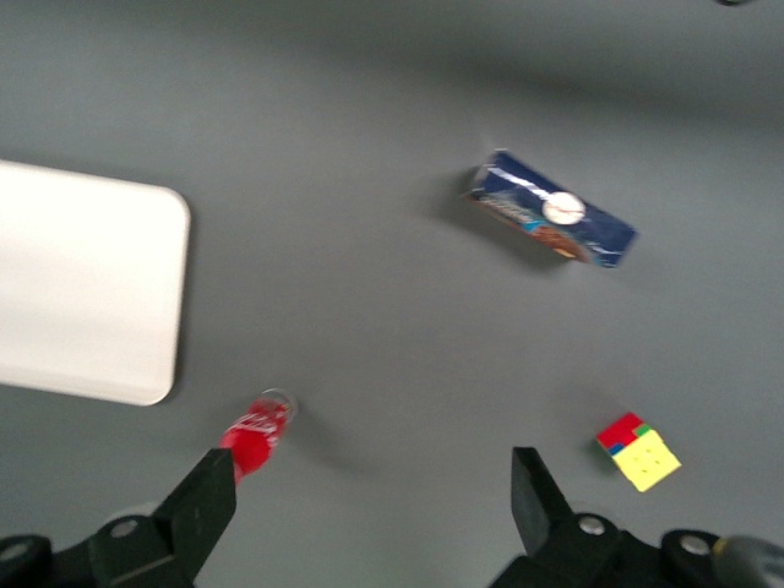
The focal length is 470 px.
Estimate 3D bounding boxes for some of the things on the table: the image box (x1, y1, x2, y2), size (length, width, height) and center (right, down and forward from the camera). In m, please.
- blue snack box: [468, 151, 637, 267]; [0.157, 0.047, 0.127]; [0.153, -0.085, 0.497] m

